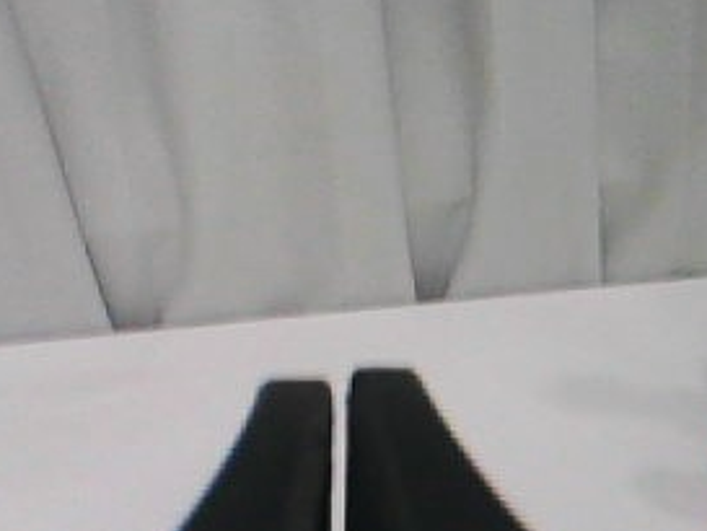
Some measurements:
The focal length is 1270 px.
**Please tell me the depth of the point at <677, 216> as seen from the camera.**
66.8 cm

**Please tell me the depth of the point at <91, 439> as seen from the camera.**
62.6 cm

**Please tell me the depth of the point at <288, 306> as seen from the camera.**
68.9 cm

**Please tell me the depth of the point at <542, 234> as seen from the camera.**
66.3 cm

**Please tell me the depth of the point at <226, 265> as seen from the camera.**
66.7 cm

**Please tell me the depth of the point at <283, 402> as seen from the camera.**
11.6 cm

